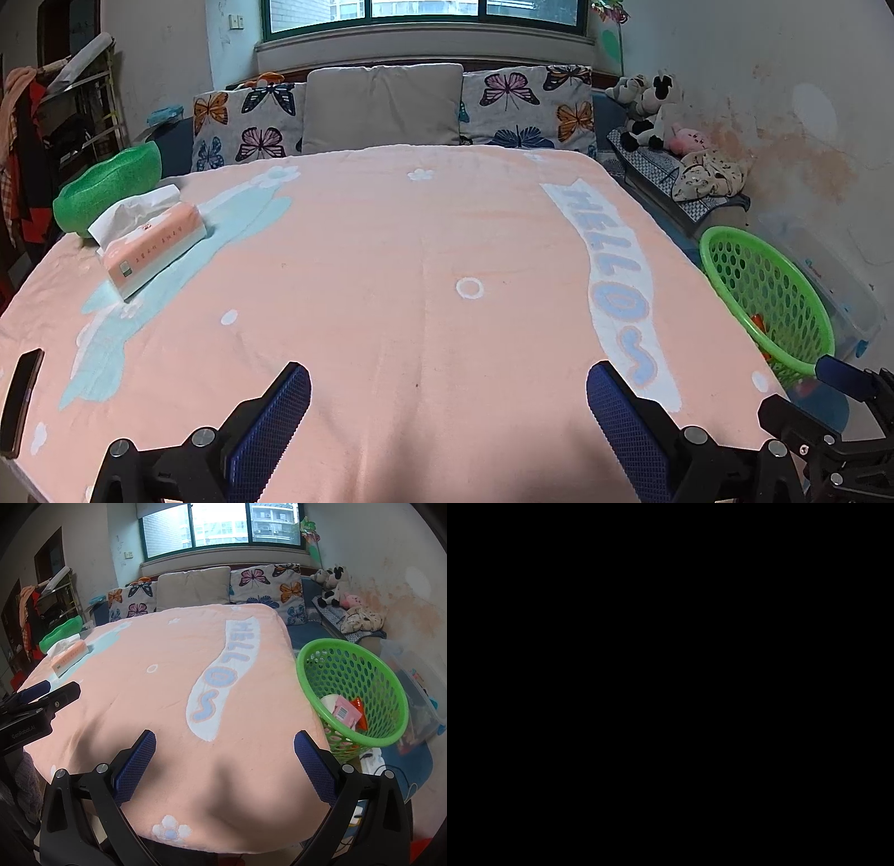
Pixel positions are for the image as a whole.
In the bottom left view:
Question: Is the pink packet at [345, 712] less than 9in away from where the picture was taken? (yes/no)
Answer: no

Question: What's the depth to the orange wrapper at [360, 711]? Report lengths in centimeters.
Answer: Somewhere near 30.3cm.

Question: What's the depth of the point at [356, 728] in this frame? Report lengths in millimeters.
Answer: 319mm.

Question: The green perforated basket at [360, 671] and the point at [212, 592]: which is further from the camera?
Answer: The more distant is the point at [212, 592].

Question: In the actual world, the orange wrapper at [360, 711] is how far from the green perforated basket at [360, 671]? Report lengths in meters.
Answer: About 0.102m, straight-line.

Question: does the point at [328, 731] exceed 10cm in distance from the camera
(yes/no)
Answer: yes

